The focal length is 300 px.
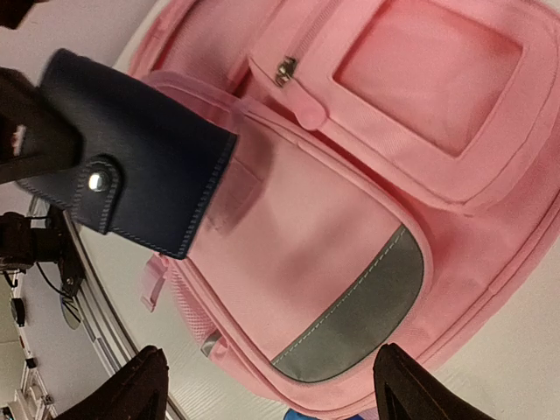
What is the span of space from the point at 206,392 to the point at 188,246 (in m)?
0.269

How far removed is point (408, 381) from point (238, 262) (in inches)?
4.79

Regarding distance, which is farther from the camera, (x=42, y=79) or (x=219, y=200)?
(x=219, y=200)

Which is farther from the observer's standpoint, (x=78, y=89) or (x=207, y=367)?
(x=207, y=367)

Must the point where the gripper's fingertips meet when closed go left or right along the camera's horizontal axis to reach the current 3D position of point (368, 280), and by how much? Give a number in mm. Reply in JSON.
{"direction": "right", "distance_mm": 42}

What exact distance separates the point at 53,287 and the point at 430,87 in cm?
67.9

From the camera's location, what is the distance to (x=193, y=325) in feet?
0.856

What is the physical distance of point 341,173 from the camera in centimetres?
13.9

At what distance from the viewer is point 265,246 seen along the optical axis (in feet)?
0.537

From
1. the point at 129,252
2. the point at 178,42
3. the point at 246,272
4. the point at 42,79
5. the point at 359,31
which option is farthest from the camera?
the point at 129,252

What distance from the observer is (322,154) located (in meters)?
0.144

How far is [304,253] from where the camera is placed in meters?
0.152

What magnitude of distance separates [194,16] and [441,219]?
0.758ft

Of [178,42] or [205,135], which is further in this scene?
[178,42]

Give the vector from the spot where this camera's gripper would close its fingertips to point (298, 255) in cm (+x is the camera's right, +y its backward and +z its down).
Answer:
(1.1, -6.0, -2.8)

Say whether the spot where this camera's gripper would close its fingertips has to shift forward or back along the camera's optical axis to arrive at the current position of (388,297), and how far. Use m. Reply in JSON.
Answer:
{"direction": "forward", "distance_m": 0.036}

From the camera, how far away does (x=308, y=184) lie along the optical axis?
14.9 centimetres

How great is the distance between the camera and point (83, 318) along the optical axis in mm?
433

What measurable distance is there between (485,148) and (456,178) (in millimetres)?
20

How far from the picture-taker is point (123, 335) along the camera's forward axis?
38.5 cm

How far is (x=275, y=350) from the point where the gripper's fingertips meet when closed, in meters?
0.069

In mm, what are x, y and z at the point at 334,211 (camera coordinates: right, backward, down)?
(29, -143, 0)

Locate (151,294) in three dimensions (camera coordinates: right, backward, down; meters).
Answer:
(-0.157, -0.358, 0.108)

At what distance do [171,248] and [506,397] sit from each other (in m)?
0.292

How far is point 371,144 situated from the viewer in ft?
0.430

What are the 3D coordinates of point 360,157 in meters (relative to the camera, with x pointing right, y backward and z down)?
(0.041, -0.135, -0.025)

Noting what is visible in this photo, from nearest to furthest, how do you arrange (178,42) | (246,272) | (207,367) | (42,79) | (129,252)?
(42,79) → (246,272) → (178,42) → (207,367) → (129,252)
